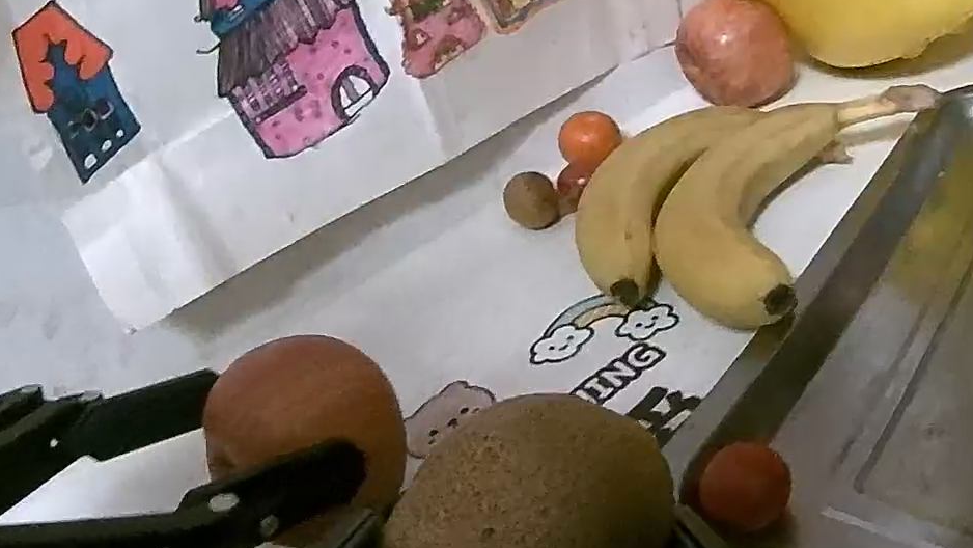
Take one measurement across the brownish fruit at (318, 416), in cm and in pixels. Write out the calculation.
Physical size ≈ 6.0 cm
Edge pixels: (208, 396), (404, 432)
Size in the image = √((404 - 208)² + (432 - 396)²) = 199 px
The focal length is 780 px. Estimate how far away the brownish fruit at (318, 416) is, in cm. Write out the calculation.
Distance = focal length × physical size / size in the image = 780 × 6.0 / 199 = 23.5 cm
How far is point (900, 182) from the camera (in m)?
0.295
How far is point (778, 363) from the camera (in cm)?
24.1
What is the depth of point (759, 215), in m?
0.328
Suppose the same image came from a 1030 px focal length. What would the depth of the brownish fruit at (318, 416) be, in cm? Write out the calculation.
Distance = focal length × physical size / size in the image = 1030 × 6.0 / 199 = 31.1 cm
